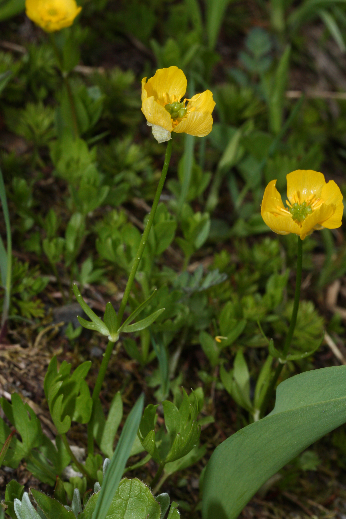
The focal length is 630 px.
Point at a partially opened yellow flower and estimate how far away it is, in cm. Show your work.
Pixel: (303, 204)
Opposite edges: (261, 212), (342, 198)
Apparent size = sqrt((342 - 261)^2 + (212 - 198)^2) = 82 px
Actual size ≈ 3.0 cm
Depth = focal length * actual size / apparent size = 630 * 3.0 / 82 = 23.0 cm
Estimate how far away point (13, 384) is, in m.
0.26
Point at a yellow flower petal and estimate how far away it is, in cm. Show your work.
Pixel: (167, 84)
Opposite edges: (142, 94), (185, 79)
Apparent size = sqrt((185 - 142)^2 + (94 - 79)^2) = 46 px
Actual size ≈ 1.6 cm
Depth = focal length * actual size / apparent size = 630 * 1.6 / 46 = 21.9 cm
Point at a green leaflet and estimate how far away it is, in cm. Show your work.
Pixel: (68, 394)
Opposite edges: (65, 361), (69, 428)
Apparent size = sqrt((69 - 65)^2 + (428 - 361)^2) = 67 px
Actual size ≈ 2.4 cm
Depth = focal length * actual size / apparent size = 630 * 2.4 / 67 = 22.6 cm
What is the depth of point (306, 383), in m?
0.21
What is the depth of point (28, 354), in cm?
27.1
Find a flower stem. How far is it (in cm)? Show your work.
Pixel: (145, 232)
Opposite edges: (118, 323), (170, 139)
Apparent size = sqrt((170 - 118)^2 + (323 - 139)^2) = 191 px
Actual size ≈ 6.3 cm
Depth = focal length * actual size / apparent size = 630 * 6.3 / 191 = 20.8 cm
